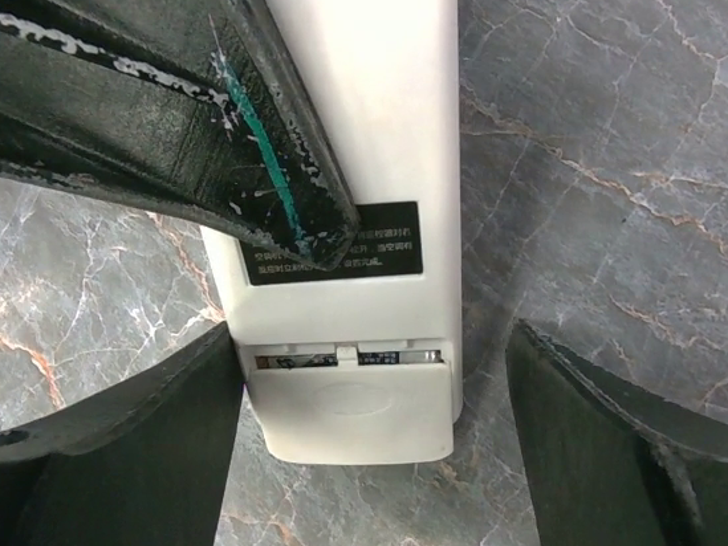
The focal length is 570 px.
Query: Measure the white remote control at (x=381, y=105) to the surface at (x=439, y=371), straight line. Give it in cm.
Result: 6 centimeters
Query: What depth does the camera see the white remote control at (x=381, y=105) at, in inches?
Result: Depth: 4 inches.
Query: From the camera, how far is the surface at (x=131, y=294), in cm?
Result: About 19 centimeters from the camera.
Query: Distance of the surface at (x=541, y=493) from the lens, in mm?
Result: It's 118 millimeters away.
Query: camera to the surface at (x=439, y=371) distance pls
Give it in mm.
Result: Roughly 132 millimeters.
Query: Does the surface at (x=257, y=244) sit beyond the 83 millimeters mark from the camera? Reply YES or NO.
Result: YES
